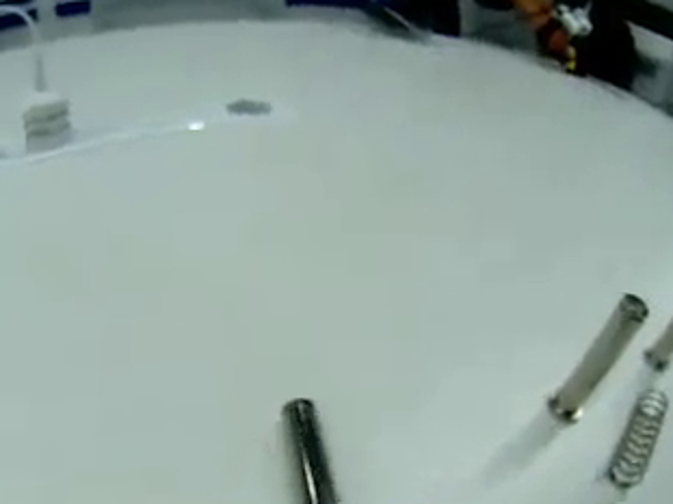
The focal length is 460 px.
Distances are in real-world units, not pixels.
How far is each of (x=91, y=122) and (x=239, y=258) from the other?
0.749ft

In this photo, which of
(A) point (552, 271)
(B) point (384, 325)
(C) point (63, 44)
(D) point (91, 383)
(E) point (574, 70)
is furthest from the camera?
(E) point (574, 70)

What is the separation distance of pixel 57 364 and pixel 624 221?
15.95 inches

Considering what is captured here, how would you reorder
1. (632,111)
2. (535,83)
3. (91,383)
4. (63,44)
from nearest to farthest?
(91,383)
(63,44)
(535,83)
(632,111)

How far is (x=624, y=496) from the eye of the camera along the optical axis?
5.22 inches

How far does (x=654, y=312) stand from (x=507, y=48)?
1347mm

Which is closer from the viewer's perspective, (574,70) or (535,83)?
(535,83)

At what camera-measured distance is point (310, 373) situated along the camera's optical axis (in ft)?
0.54

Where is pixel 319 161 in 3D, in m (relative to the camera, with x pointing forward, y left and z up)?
(0.314, 0.012, 0.063)

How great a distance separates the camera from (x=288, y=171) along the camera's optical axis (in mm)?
293

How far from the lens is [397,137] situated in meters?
0.38

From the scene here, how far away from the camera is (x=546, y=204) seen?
1.066ft

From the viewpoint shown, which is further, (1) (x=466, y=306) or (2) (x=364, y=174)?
(2) (x=364, y=174)

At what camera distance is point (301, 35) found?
2.528 ft

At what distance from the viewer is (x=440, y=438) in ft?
0.48

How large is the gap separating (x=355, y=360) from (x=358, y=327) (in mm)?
18

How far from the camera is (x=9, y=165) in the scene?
0.863 ft

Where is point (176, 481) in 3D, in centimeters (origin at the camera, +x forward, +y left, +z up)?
(11.9, 4.8, -6.8)

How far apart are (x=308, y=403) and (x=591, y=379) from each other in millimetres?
105

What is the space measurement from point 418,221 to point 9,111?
398 millimetres

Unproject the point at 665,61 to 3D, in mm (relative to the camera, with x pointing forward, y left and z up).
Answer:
(1694, -1615, 986)

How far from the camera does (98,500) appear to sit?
10.8cm

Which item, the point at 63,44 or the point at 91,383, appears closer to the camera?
the point at 91,383
